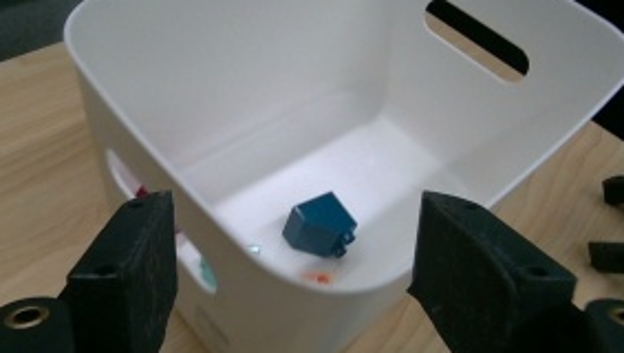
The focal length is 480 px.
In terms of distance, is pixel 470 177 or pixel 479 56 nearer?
pixel 470 177

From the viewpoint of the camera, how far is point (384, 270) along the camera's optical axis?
0.324 m

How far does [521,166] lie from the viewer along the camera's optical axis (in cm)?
33.5

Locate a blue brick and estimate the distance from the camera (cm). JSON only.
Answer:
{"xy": [318, 226], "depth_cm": 29.4}

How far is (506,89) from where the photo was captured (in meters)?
0.341

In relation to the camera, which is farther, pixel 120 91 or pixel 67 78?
pixel 67 78

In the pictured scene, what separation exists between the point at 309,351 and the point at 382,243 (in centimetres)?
14.8

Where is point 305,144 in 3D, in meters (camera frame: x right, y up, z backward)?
(-0.006, 0.025, -0.379)

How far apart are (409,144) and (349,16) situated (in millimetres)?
112

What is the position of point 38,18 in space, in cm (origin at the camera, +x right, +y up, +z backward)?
(-81.6, 47.4, -135.7)

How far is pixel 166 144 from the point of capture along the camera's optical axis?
0.309 metres

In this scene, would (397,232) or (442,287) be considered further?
(397,232)

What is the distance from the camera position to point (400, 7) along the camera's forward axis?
0.367 metres

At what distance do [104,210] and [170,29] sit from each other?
0.131m

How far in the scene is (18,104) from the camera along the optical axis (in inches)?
13.60

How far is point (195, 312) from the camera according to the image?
23.1 centimetres

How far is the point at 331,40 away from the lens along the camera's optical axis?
14.70 inches

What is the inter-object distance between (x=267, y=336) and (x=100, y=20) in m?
0.159
